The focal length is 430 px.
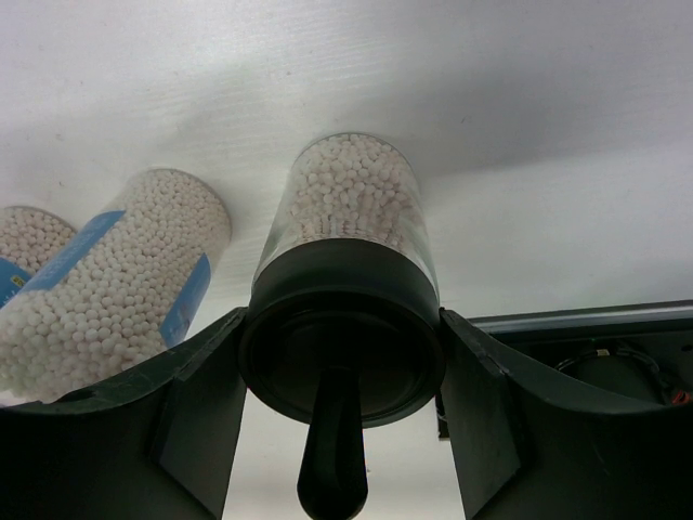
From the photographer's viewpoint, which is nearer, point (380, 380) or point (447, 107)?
point (380, 380)

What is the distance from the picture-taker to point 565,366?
246 millimetres

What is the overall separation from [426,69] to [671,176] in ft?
0.41

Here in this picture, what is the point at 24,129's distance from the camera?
201mm

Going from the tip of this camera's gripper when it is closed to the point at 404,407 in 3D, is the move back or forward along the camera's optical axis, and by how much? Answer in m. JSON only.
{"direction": "back", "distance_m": 0.021}

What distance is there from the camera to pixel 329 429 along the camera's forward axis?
9.8 centimetres

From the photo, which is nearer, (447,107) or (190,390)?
(190,390)

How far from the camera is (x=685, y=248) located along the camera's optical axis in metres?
0.22

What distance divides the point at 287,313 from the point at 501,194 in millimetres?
138

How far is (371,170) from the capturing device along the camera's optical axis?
0.17 meters

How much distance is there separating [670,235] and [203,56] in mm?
237

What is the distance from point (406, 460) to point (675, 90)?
1.018 feet

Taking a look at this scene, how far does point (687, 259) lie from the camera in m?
0.22

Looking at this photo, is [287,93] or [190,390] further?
[287,93]

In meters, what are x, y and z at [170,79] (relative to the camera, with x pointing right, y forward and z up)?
(-0.074, 0.183, 0.077)

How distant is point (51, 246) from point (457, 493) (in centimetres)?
23.1

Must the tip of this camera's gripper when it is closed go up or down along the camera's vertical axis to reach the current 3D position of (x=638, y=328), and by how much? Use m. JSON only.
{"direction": "down", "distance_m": 0.020}

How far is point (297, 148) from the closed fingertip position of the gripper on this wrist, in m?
0.09

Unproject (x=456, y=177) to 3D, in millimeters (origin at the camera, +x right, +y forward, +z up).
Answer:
(54, 201, 38)

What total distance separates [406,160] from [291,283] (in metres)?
0.11

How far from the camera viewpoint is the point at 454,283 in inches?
9.44

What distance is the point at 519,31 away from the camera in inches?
6.43

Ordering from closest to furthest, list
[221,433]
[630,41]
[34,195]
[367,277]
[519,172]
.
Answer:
[221,433], [367,277], [630,41], [519,172], [34,195]

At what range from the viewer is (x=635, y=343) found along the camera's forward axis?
0.24 metres

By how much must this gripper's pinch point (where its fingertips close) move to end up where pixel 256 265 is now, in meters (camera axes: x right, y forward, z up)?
(-0.049, 0.092, 0.017)

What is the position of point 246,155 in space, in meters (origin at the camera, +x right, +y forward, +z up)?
(-0.046, 0.202, 0.049)

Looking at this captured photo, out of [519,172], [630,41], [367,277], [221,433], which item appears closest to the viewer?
[221,433]
